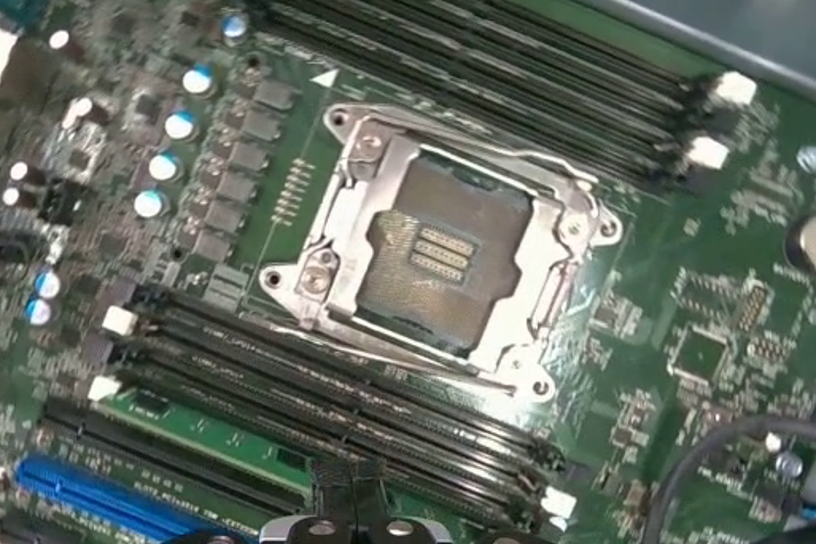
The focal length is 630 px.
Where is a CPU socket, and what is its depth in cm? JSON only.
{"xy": [447, 244], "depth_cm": 20.1}
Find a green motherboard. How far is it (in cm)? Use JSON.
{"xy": [689, 328], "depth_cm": 20.5}
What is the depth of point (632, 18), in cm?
19.6
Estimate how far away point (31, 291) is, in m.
0.207
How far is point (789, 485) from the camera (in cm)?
20.6
